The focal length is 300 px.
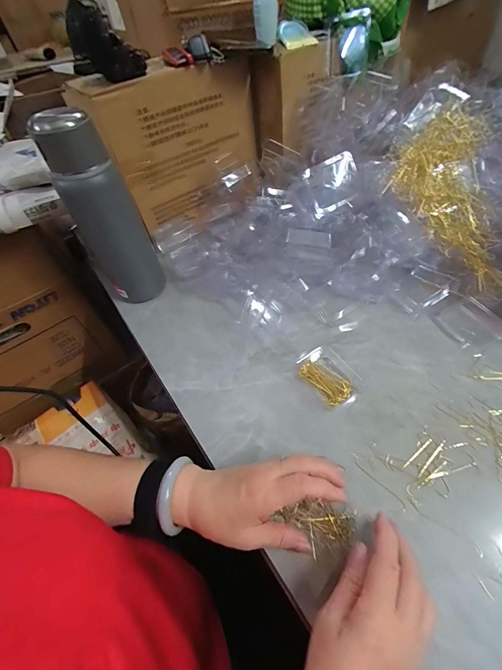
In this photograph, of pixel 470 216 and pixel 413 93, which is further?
pixel 413 93

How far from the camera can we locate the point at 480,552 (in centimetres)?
29.3

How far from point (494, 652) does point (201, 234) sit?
624 mm

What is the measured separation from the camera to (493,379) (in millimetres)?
384

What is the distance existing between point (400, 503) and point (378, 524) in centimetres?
5.8

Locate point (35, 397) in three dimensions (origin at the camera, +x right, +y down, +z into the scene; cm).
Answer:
(-48.8, 13.6, 73.8)

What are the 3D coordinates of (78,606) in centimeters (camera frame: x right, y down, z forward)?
(-11.1, 17.3, 22.1)

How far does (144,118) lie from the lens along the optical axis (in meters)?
0.46

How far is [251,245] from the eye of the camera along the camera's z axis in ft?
1.78

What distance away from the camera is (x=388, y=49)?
47.8 cm

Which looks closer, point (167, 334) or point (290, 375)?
point (290, 375)

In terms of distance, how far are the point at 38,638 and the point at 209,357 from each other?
0.30 m

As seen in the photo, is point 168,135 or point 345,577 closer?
point 345,577

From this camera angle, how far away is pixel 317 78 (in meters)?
0.50

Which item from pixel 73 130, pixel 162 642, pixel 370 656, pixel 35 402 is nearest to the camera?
pixel 370 656

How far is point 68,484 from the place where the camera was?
315mm

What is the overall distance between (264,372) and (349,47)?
1.962 feet

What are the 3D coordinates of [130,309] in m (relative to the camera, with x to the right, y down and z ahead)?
(-0.207, -0.049, 0.535)

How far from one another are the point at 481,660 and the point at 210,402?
33.1cm

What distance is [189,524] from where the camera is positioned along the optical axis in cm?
30.5

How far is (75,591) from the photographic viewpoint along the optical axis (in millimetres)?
226

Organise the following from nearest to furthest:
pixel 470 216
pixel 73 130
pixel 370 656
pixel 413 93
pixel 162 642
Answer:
pixel 370 656, pixel 162 642, pixel 73 130, pixel 470 216, pixel 413 93

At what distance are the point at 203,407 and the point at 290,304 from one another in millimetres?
213
